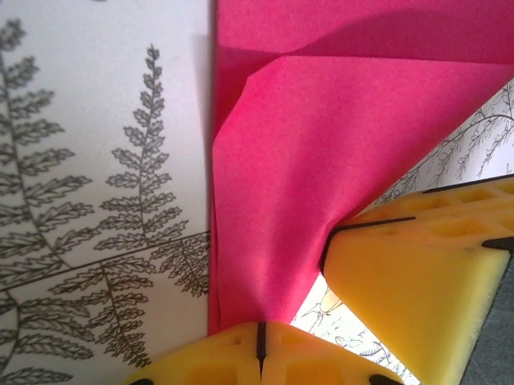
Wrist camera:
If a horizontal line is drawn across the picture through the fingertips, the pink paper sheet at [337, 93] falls above it.
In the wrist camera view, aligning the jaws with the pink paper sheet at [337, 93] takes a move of 0.016 meters to the right and 0.063 meters up.
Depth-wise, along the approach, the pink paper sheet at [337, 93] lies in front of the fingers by 0.008 meters.
